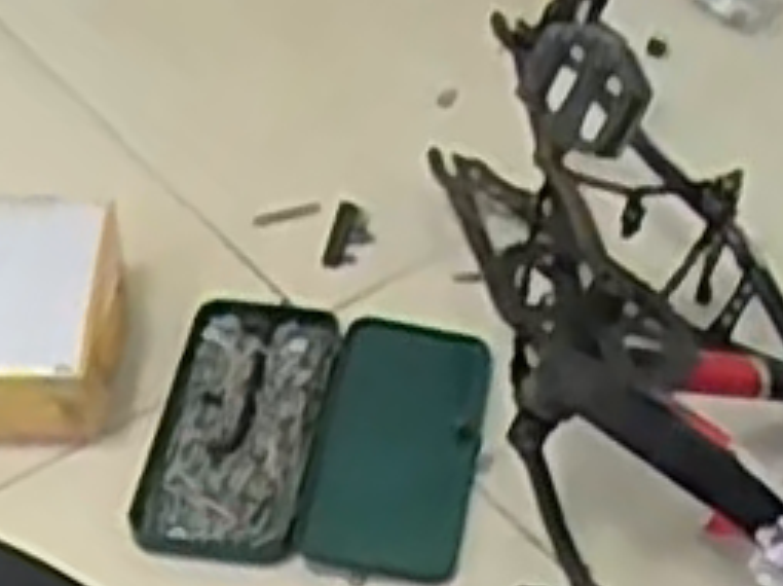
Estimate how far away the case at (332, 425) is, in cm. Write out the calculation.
Edges: (159, 420), (477, 469)
Actual size ~ 25.1 cm
Size in the image = sqrt((477 - 159)**2 + (469 - 420)**2) = 322 px
Focal length ~ 1770 px
Depth = focal length * actual size / size in the image = 1770 * 25.1 / 322 = 138.0 cm
